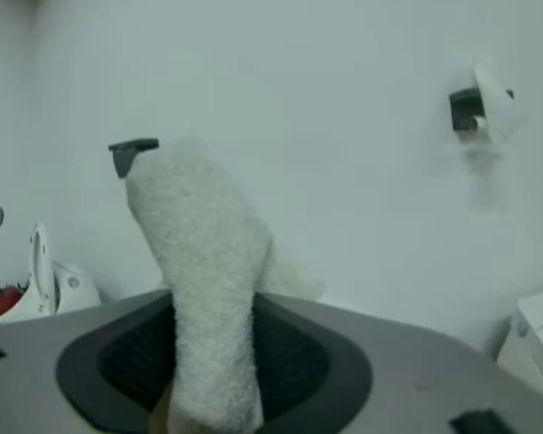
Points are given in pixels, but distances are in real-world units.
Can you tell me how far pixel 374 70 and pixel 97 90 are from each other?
3.780ft

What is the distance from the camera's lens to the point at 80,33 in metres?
0.617

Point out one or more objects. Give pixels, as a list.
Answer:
- cloth [193,239]

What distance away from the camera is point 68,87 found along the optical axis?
2.396 feet

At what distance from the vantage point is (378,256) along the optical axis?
27.57 inches

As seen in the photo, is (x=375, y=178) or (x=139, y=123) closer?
(x=375, y=178)

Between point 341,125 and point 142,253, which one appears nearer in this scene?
point 341,125

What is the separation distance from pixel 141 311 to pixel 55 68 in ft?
5.451

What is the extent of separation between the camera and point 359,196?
26.05 inches

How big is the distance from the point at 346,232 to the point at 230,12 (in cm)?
81.8

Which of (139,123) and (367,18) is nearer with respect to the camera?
(367,18)

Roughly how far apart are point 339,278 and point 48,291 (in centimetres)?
108.7

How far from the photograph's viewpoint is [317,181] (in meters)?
0.672

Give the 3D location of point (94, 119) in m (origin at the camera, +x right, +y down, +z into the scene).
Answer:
(-0.839, -0.460, 0.756)

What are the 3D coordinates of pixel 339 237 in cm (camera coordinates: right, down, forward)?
(21.4, 6.8, 70.7)

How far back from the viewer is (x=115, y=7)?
1.819 feet

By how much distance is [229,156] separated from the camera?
69.9 cm

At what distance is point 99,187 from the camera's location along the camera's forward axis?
864 mm
